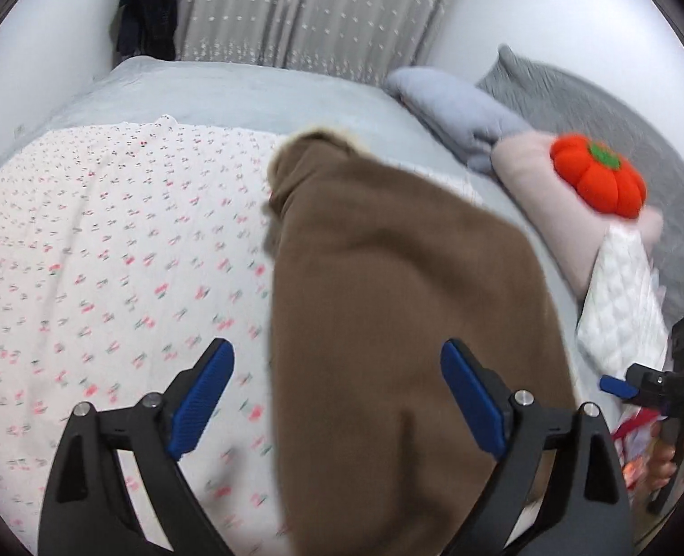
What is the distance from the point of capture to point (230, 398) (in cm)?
18.7

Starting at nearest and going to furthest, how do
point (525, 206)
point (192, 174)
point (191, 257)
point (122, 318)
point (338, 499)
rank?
point (338, 499), point (122, 318), point (191, 257), point (192, 174), point (525, 206)

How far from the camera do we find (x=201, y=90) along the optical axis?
1.958 ft

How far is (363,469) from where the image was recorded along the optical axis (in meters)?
0.122

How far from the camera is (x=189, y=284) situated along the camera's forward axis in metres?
0.236

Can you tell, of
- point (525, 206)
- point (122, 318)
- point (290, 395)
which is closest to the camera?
point (290, 395)

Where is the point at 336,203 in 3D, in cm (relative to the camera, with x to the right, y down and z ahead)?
(-0.4, -5.9, 21.3)

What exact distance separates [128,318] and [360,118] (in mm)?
771

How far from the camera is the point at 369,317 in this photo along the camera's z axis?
0.175 metres

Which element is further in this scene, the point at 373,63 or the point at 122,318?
the point at 373,63

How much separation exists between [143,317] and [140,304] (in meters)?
0.015

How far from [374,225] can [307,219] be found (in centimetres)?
5.2

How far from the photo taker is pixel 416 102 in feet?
2.880

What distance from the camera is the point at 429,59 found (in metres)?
1.756

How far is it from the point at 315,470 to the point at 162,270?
8.95 inches

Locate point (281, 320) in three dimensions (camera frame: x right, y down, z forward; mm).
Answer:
(-38, 27, 171)

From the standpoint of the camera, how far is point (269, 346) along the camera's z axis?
227 millimetres

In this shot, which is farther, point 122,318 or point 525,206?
point 525,206

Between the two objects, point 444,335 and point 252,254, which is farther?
point 252,254

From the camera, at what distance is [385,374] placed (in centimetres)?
15.5

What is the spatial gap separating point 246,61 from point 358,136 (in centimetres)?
177.5

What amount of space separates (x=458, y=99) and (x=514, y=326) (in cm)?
89.6

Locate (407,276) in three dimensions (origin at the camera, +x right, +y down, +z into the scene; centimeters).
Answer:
(4.8, -0.1, 19.9)
